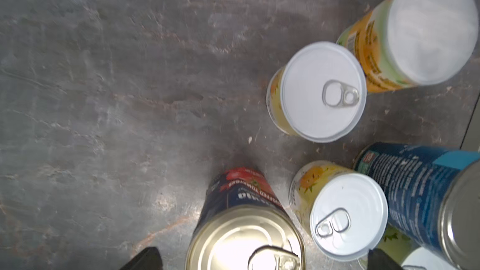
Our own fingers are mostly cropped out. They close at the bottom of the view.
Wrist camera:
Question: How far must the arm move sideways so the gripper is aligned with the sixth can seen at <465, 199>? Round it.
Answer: Right: 14 centimeters

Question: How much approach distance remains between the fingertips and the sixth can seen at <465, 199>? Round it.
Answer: Approximately 5 centimeters

